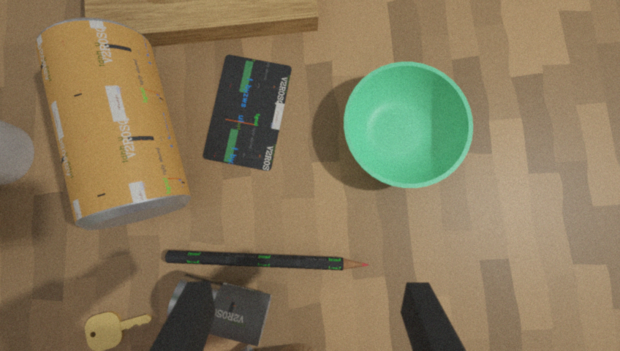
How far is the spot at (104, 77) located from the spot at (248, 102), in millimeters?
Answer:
95mm
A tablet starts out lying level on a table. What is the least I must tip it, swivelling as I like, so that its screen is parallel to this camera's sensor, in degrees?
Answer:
6 deg
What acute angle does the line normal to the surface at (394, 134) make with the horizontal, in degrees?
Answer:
90 deg
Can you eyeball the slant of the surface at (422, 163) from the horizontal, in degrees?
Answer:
44 deg
